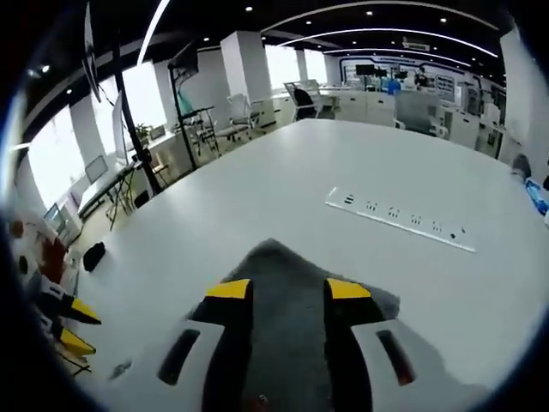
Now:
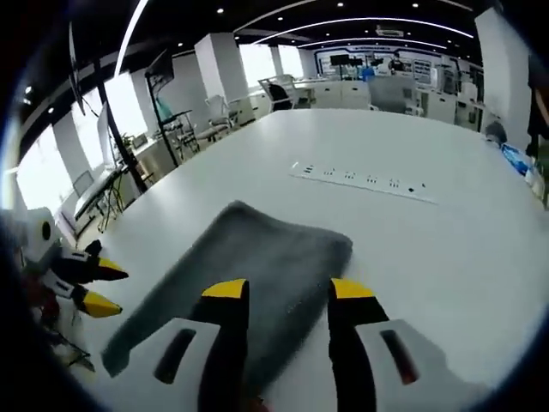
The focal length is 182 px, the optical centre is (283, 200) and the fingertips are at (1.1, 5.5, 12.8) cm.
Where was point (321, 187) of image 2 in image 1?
[359, 222]
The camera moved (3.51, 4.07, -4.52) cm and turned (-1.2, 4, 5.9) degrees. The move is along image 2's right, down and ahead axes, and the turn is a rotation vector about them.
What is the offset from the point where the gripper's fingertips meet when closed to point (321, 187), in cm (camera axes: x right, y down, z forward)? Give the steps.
In image 1: (359, 222)
Lens distortion: too large to triangulate
Depth ≈ 30.1 cm
Right of the camera = (x − centre x) × depth / focal length = (321 − 283) × 30.1 / 182 = 6.3 cm
Down from the camera = (y − centre y) × depth / focal length = (187 − 200) × 30.1 / 182 = -2.1 cm
From the fingertips = (right, down, depth) − fingertips = (6.3, -2.1, 30.1) − (1.1, 5.5, 12.8) = (5.2, -7.6, 17.3) cm
Is that point where the fingertips would close? no
